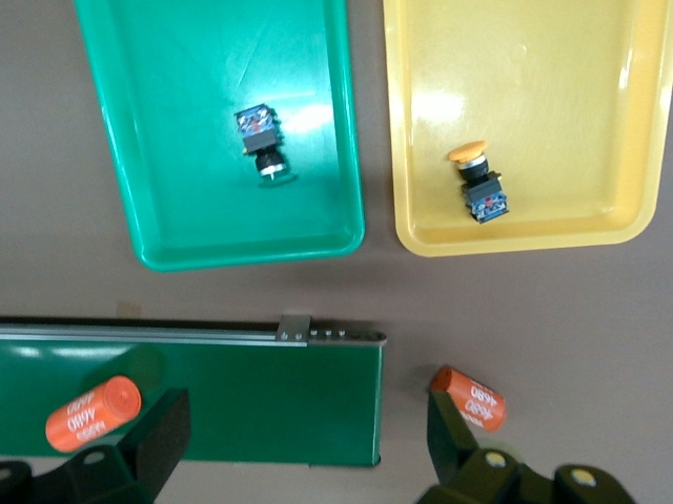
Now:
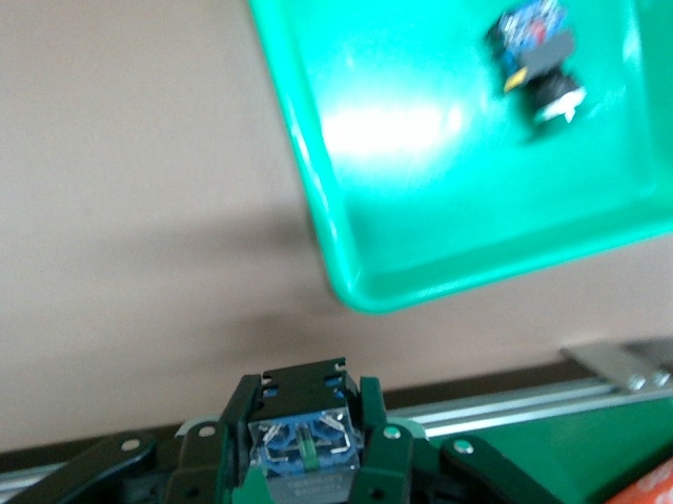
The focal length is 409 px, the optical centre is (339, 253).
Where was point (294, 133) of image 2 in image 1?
[114, 160]
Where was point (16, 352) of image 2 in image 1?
out of view
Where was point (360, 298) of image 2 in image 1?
[146, 259]
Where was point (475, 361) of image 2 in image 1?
[228, 312]
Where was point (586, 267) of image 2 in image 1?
[299, 267]
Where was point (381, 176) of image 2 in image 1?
[175, 191]
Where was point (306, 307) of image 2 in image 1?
[127, 261]
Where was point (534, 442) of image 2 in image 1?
[219, 357]
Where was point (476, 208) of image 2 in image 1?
[232, 219]
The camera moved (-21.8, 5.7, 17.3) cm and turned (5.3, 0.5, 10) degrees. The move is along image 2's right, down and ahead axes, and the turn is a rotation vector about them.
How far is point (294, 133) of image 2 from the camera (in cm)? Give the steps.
Match in image 1: (114, 160)
Lens distortion: small
Without the rotation = (114, 160) rotated by (-5.3, -0.5, -10) degrees = (103, 239)
Disparity in x = 103 - 294 = -191 px
Pixels from centre = 103 - 339 = -236 px
Depth = (focal length * move right - pixels from centre * move ahead) / disparity = (409 * (-21.8) - (-236) * 17.3) / (-191) = (-8916.2 - (-4082.8)) / (-191) = -4833.4 / (-191) = 25.3 cm
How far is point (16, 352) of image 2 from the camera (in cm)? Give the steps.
Match in image 1: out of view, so can't triangulate
Depth by eye ≈ 29.2 cm
